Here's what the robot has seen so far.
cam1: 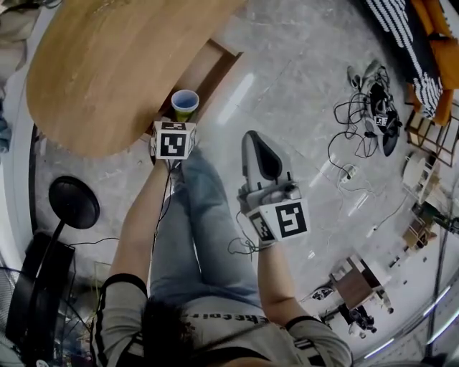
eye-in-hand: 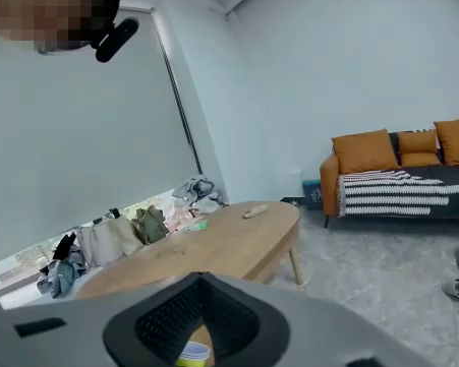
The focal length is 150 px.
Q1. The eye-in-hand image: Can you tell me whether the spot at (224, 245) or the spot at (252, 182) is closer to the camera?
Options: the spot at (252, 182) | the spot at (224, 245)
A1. the spot at (224, 245)

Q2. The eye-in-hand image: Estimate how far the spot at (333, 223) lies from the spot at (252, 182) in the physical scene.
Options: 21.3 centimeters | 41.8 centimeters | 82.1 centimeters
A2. 82.1 centimeters

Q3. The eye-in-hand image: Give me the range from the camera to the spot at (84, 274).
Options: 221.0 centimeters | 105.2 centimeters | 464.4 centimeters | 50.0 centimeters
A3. 50.0 centimeters

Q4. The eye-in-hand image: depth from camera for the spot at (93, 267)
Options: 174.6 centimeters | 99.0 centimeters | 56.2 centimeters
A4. 56.2 centimeters

